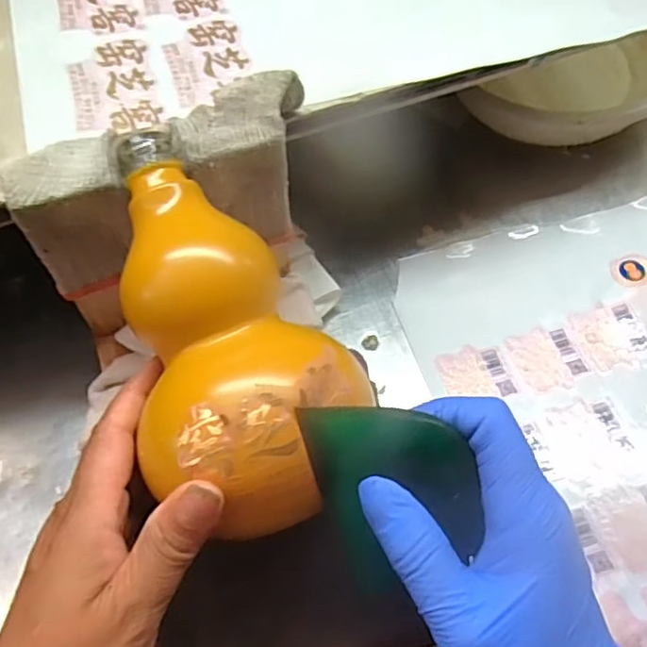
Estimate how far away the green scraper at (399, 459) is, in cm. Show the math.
Edges: (317, 485), (480, 485)
True span ≈ 6.1 cm
Span in the image = 480 - 317 = 163 px
Focal length ≈ 620 px
Distance from the camera = focal length * true span / span in the image = 620 * 6.1 / 163 = 23.2 cm
